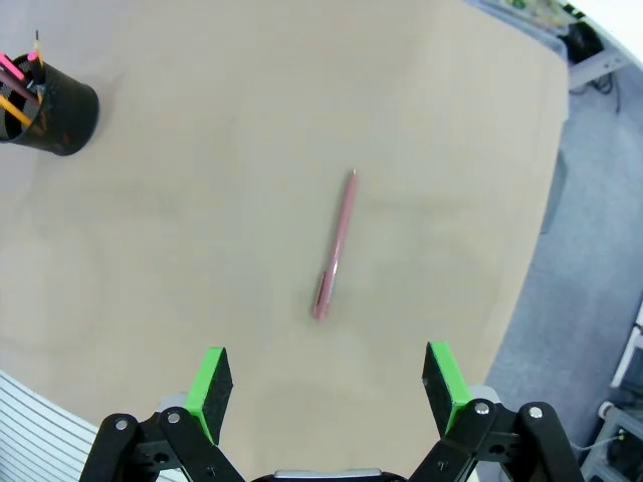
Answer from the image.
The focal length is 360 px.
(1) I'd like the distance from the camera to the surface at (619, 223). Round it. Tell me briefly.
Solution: About 131 centimeters.
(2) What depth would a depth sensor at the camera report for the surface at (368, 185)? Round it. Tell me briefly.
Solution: Approximately 33 centimeters.
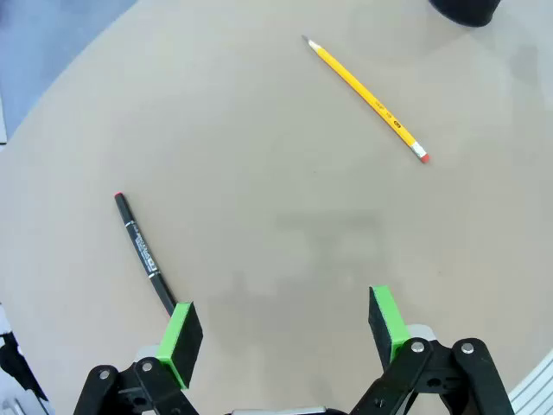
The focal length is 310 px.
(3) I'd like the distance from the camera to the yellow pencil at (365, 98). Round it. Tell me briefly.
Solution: About 25 centimeters.
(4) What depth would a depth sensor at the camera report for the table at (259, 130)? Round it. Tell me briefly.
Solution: Approximately 27 centimeters.
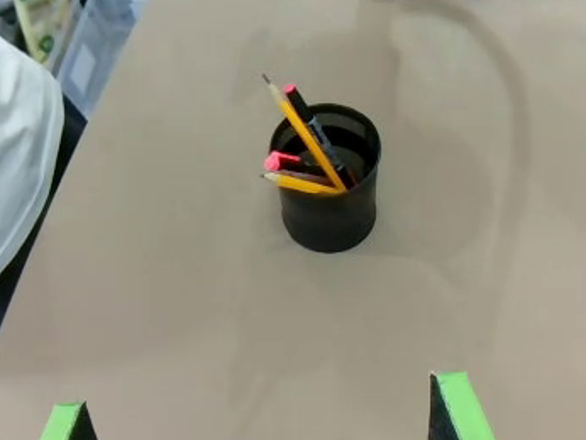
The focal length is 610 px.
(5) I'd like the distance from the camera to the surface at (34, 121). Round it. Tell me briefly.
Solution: About 66 centimeters.
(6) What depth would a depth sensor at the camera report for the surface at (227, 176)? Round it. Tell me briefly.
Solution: Approximately 56 centimeters.
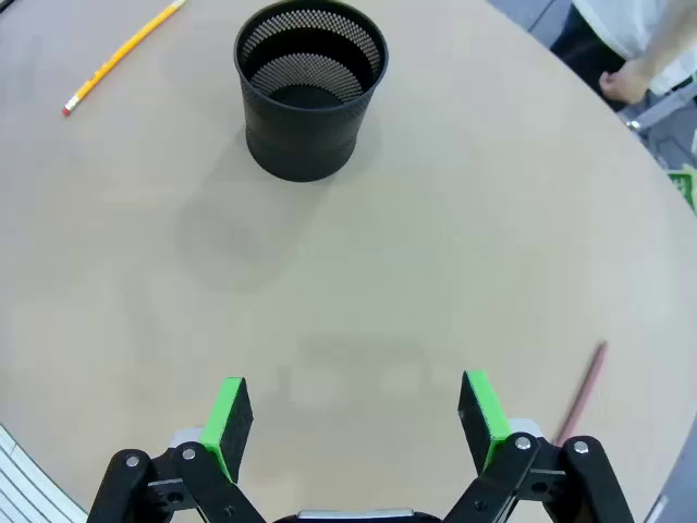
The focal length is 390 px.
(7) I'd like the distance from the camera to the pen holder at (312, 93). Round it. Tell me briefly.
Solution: About 28 centimeters.
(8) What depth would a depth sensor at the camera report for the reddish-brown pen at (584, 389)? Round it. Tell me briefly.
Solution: Approximately 29 centimeters.
